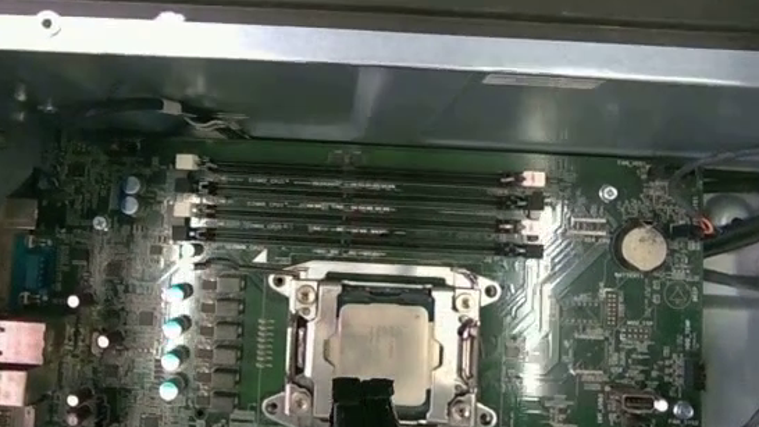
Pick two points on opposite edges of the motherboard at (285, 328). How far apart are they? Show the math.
True size ≈ 28.4 cm
Edges: (37, 325), (701, 335)
Apparent size = sqrt((701 - 37)^2 + (335 - 325)^2) = 664 px
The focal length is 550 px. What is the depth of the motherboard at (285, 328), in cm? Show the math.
Depth = focal length * true size / apparent size = 550 * 28.4 / 664 = 23.5 cm
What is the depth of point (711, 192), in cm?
26.1
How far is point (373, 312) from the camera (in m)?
0.237
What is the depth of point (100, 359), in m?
0.244
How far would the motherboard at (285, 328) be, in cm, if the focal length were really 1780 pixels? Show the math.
Depth = focal length * true size / apparent size = 1780 * 28.4 / 664 = 76.1 cm
